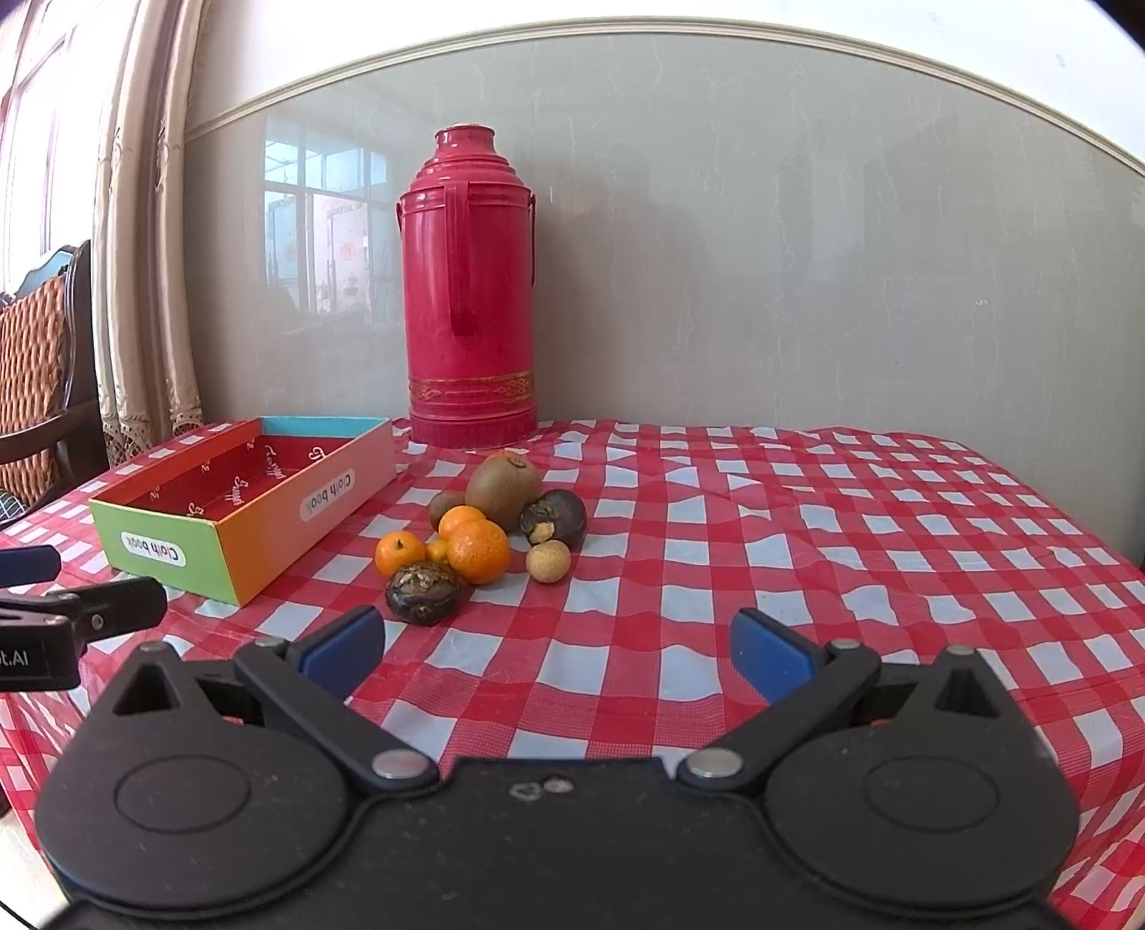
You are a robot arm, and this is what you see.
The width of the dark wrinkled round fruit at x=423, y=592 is 40 mm.
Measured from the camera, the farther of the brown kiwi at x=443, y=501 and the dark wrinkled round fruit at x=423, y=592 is the brown kiwi.
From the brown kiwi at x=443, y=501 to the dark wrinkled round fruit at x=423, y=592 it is 109 mm.
